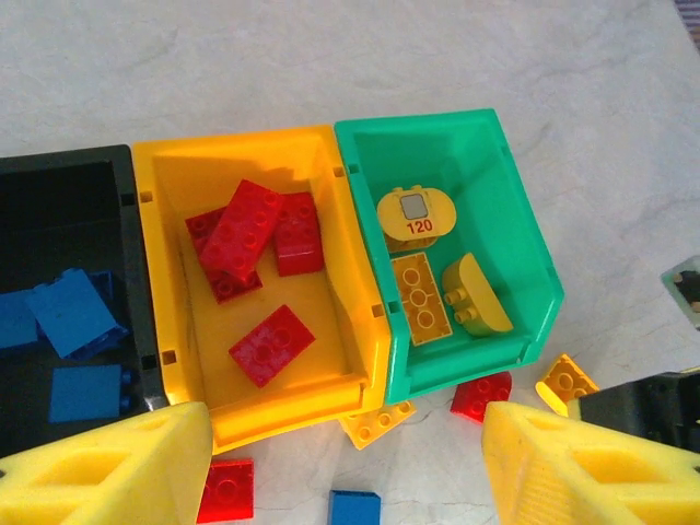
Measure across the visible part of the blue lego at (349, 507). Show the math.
Actual span ≈ 3.4 cm
Endpoints: (328, 507), (381, 507)
Apparent span = 381 - 328 = 53 px
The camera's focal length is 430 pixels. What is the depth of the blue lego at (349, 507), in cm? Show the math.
Distance from the camera = focal length × actual span / apparent span = 430 × 3.4 / 53 = 27.6 cm
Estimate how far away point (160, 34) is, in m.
0.353
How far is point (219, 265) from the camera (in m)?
0.263
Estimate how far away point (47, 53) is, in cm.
32.8
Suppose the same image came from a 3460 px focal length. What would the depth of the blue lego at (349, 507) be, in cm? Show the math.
Distance from the camera = focal length × actual span / apparent span = 3460 × 3.4 / 53 = 222.0 cm
